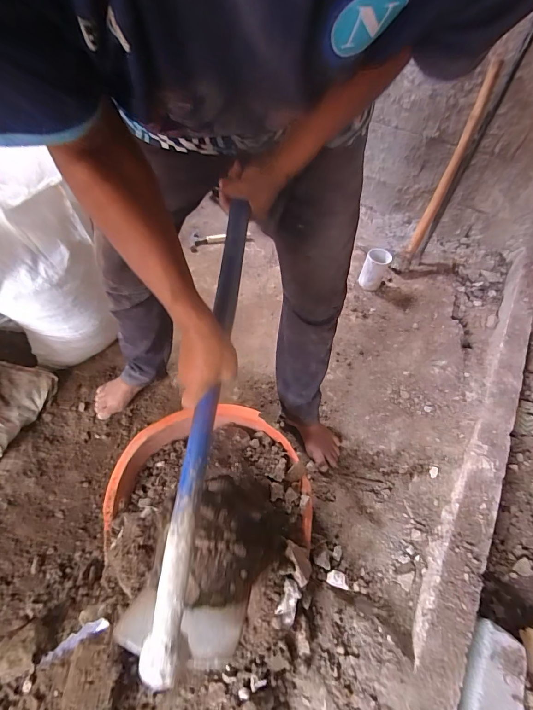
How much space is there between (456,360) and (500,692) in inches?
31.11

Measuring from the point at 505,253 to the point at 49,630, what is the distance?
178.6 centimetres

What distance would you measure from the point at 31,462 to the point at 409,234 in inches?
60.97

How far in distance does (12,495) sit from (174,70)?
0.936m

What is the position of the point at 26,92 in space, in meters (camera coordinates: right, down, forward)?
(-0.174, -0.190, 0.256)

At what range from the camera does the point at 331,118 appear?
0.453m

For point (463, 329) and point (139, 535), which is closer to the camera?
point (139, 535)

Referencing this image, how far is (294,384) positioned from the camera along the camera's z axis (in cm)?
90.7

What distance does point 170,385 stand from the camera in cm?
103.7

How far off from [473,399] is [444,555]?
451 millimetres

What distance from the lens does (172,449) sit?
33.17 inches

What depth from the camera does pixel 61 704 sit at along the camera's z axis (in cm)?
56.4

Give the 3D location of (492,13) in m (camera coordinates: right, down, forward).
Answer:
(0.140, -0.211, 0.219)

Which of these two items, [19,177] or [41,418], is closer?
[19,177]

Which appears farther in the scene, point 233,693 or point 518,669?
point 518,669

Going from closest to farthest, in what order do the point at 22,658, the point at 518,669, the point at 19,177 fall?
the point at 22,658 → the point at 518,669 → the point at 19,177

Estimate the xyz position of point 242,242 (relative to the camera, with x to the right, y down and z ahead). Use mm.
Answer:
(-37, -174, 547)

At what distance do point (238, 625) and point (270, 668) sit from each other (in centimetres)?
18.2

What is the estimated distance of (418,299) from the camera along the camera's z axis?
4.261ft

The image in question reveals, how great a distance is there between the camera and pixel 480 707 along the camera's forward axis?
24.53 inches

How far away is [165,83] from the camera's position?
0.902ft

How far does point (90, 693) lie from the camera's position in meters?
0.560

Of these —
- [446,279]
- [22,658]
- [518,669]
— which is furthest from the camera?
[446,279]
